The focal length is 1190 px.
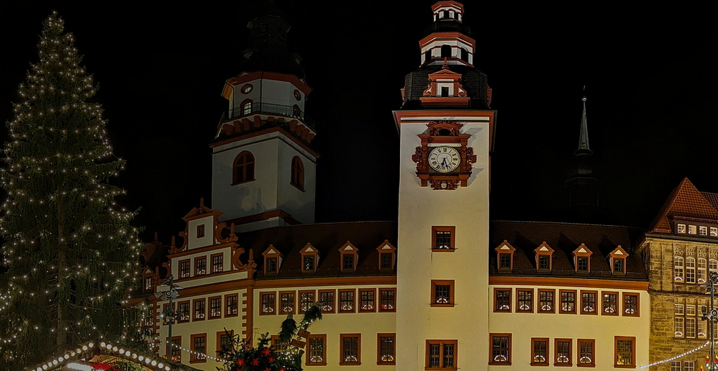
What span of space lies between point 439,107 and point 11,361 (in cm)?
2667

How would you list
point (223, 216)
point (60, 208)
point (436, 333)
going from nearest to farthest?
point (60, 208) → point (436, 333) → point (223, 216)

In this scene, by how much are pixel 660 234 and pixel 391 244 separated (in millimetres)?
12635

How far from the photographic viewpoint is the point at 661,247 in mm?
55750

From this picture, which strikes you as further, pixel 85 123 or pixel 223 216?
pixel 223 216

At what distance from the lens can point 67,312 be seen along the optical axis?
32931mm

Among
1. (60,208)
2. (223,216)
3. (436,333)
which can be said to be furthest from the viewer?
(223,216)

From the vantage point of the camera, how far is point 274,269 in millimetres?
56791

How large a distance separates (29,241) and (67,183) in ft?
6.22

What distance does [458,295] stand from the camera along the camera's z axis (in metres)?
52.9

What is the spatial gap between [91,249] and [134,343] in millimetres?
2940

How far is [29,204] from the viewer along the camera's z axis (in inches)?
1319

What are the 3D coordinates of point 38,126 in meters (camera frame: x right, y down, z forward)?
(-8.97, -1.65, 33.74)

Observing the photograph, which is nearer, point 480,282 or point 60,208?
point 60,208

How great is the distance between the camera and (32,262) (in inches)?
1309

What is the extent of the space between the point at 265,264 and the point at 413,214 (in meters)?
8.28

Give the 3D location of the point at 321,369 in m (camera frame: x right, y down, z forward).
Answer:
(-1.73, 8.45, 54.67)

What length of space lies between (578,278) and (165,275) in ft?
70.6

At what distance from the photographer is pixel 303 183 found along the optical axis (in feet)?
211

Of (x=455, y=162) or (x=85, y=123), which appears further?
(x=455, y=162)

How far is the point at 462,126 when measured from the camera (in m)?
53.6

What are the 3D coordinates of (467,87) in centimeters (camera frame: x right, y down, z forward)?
(506, -455, 5556)

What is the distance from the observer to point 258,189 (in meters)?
61.7
